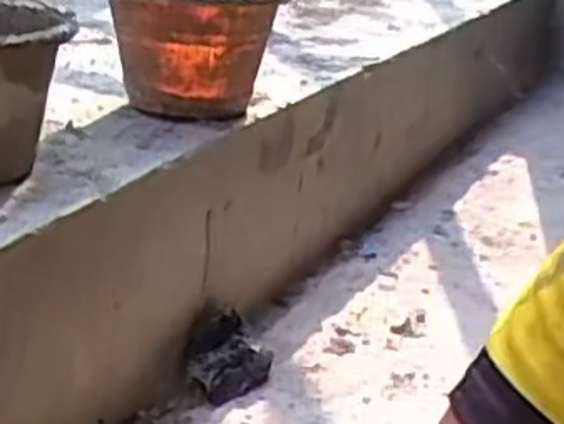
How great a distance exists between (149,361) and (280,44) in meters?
0.688

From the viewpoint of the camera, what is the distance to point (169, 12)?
106.8 cm

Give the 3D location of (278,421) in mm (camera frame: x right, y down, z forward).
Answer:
(-4, 230, 1045)

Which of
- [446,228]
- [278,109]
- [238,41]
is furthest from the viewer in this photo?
[446,228]

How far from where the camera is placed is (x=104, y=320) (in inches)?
39.23

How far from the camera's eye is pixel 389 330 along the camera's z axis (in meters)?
1.262

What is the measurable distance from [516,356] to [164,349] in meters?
0.715

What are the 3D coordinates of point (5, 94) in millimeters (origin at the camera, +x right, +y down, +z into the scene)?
(-261, -111, 865)

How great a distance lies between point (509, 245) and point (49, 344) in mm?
865

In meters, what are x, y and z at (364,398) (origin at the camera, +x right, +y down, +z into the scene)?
(0.095, 0.217, 1.119)

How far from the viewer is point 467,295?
4.469 ft

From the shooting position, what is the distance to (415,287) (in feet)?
4.528

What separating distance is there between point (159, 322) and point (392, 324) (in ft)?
1.161

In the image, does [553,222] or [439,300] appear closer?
[439,300]

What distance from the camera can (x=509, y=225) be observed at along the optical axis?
5.314 feet

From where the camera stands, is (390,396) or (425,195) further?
(425,195)

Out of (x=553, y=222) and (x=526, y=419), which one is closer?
(x=526, y=419)

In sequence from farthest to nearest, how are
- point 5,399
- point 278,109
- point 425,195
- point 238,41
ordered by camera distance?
point 425,195 > point 278,109 > point 238,41 > point 5,399

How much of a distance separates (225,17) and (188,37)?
0.162ft

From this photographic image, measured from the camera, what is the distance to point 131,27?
107.9 cm

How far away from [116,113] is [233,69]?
16.9 centimetres

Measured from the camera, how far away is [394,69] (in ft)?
5.287

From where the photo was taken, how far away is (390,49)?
166.7 cm
